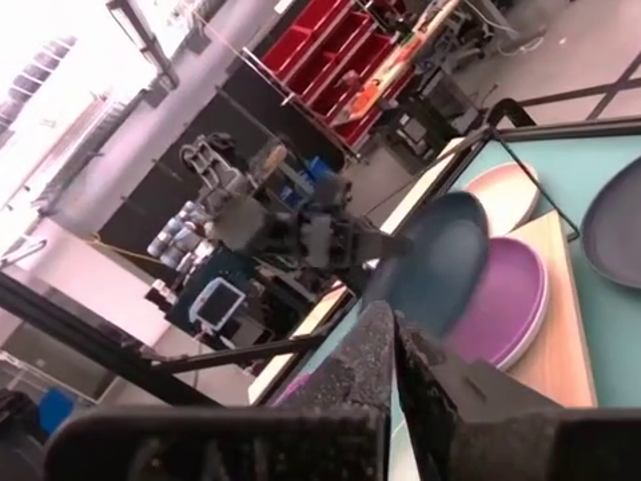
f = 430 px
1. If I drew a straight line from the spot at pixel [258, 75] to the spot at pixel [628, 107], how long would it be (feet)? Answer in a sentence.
A straight line from the spot at pixel [258, 75] to the spot at pixel [628, 107] would be 10.7 ft long.
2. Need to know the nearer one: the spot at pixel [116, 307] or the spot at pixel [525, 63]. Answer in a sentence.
Between the spot at pixel [116, 307] and the spot at pixel [525, 63], the one more in the foreground is the spot at pixel [525, 63].
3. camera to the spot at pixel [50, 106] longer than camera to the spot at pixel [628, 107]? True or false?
True
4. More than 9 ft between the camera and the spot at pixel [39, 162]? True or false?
True
